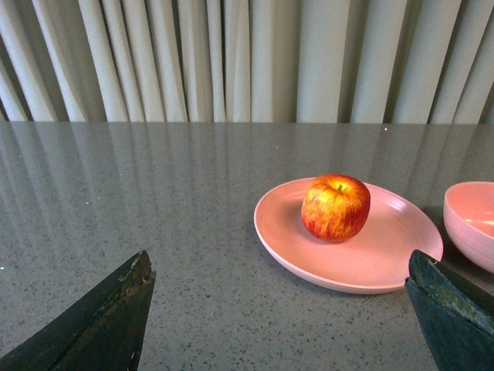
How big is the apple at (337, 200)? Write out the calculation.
Actual size ≈ 7.3 cm
Opposite edges: (325, 239), (346, 176)
Size in the image = √((346 - 325)² + (239 - 176)²) = 66 px
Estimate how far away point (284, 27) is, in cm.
62.9
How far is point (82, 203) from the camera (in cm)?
40.9
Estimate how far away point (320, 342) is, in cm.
23.7
